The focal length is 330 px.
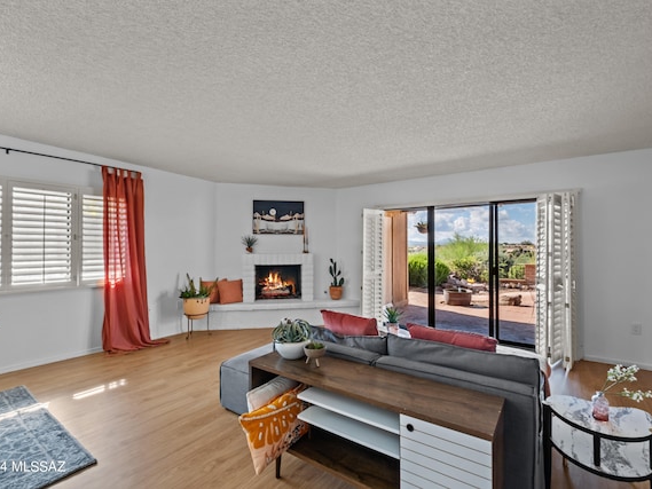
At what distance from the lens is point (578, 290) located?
13.0ft

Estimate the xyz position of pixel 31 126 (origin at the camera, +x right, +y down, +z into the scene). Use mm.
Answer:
(-2732, -1097, 3163)

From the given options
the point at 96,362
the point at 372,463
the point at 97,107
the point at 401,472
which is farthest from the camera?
the point at 96,362

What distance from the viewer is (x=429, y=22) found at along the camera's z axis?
1.63 metres

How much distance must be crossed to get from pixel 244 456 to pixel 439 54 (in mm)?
2721

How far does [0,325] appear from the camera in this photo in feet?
11.5

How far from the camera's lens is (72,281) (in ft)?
13.0

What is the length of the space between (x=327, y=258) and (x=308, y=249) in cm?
38

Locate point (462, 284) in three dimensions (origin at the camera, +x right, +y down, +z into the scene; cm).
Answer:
(225, 66, 545)

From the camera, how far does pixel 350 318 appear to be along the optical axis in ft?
8.15

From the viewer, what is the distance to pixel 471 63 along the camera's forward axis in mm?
1983

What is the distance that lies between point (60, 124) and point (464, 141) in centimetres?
385

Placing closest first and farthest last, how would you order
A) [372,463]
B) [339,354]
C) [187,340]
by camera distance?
[372,463] < [339,354] < [187,340]

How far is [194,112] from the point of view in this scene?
277cm

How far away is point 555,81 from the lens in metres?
2.17

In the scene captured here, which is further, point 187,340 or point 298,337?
point 187,340

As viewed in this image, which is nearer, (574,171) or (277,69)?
(277,69)

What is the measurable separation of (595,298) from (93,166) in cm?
623

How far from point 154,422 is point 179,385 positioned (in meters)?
0.67

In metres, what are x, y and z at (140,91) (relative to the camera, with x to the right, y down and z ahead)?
(-1.31, -1.09, 2.39)

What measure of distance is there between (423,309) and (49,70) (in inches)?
219

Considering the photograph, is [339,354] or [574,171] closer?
[339,354]

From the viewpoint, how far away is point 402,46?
1.83 m
